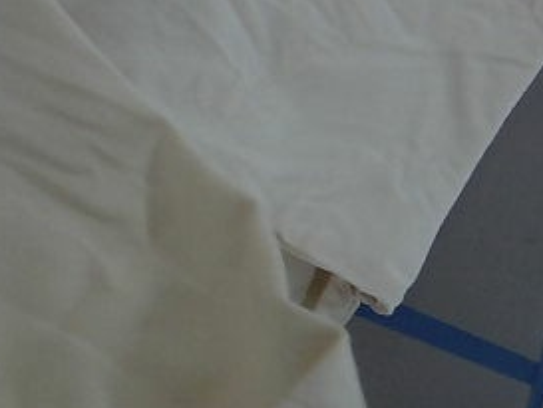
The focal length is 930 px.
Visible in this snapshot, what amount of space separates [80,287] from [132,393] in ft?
0.104

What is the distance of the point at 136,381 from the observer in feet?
0.854

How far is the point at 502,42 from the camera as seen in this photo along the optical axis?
1.153 ft

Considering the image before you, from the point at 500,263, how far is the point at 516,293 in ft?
0.056

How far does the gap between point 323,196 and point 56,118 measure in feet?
0.302

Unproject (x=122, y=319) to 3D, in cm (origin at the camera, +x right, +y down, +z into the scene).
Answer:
(-4.0, 3.1, 26.3)

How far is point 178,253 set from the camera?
0.880 feet

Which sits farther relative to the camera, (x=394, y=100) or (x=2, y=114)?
(x=394, y=100)

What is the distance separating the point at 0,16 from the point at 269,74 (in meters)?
0.085

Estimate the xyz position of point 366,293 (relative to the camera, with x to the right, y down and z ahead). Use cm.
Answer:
(3.2, 3.0, 30.9)

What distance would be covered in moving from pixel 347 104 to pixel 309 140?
0.067ft

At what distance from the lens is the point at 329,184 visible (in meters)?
0.305

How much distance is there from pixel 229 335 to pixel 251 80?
8.0 centimetres

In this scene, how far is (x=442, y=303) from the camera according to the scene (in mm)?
355

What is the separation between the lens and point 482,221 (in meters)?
0.366

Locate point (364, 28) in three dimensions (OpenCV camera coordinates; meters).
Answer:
(0.032, -0.060, 0.315)

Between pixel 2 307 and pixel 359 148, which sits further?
pixel 359 148

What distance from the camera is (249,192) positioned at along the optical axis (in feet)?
0.919

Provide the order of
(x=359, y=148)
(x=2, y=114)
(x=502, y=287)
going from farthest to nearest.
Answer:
(x=502, y=287), (x=359, y=148), (x=2, y=114)

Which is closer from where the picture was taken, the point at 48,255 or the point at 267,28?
the point at 48,255

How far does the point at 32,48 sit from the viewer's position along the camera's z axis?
245 millimetres

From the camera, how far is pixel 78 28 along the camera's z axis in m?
0.251

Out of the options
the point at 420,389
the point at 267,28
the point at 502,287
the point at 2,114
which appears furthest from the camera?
the point at 502,287
